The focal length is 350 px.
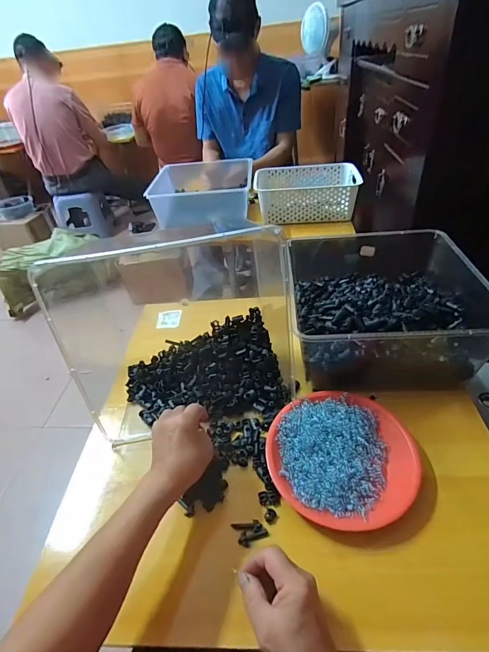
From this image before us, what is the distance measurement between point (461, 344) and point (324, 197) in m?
0.656

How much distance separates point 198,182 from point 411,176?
2.670 feet

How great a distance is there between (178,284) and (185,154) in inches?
36.48

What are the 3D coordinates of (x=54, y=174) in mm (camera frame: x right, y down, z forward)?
(-1200, -959, 2223)

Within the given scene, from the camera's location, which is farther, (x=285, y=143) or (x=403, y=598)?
(x=285, y=143)

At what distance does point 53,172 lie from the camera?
87.70 inches

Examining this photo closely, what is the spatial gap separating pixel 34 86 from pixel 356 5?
177.0 centimetres

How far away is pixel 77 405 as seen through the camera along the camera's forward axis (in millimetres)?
1374

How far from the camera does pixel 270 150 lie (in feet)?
4.979

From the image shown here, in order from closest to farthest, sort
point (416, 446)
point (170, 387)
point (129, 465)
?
point (416, 446) → point (129, 465) → point (170, 387)

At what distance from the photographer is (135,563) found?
349 mm

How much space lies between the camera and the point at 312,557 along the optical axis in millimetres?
406

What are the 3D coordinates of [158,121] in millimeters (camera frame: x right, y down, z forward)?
(-492, -1172, 2019)

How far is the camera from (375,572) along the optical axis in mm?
399

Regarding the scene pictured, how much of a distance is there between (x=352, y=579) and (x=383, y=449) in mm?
165

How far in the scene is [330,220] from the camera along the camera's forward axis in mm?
1075

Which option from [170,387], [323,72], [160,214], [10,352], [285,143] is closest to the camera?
[170,387]

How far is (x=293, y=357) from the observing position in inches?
19.74

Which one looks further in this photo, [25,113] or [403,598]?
[25,113]

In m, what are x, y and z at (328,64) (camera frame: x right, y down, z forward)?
(0.483, -1.510, 2.032)

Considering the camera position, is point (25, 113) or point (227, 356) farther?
point (25, 113)

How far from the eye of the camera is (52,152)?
6.976ft

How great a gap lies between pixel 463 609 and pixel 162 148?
235.3cm
